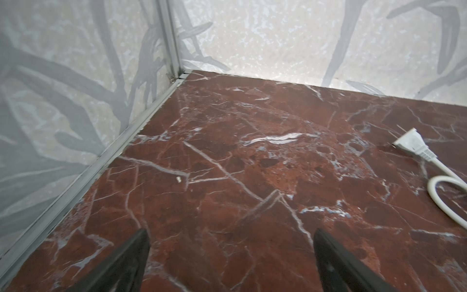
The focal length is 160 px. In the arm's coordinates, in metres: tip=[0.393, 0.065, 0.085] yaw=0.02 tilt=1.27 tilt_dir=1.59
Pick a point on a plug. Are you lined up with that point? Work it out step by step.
Plug: pixel (411, 142)
Going straight down, the gripper lands at: (228, 272)
Offset right in the image ≈ 0.264 m
Offset up in the image ≈ 0.140 m
Image right, in the arm's axes = (cos(yaw), sin(yaw)) = (cos(0.02), sin(0.02)) = (1.000, 0.020)
Image up, in the arm's axes = (-sin(yaw), cos(yaw)) = (-0.020, 1.000)
Move = offset right × image right + offset up × image up = 0.264 × (1.000, 0.020) + 0.140 × (-0.020, 1.000) = (0.261, 0.145) m
New position = tip + move = (0.393, 0.065) + (0.261, 0.145) = (0.654, 0.210) m
Length of the move = √(0.261² + 0.145²) = 0.299 m
Lined up (within 0.02 m)? 0.299 ≥ 0.02, so no
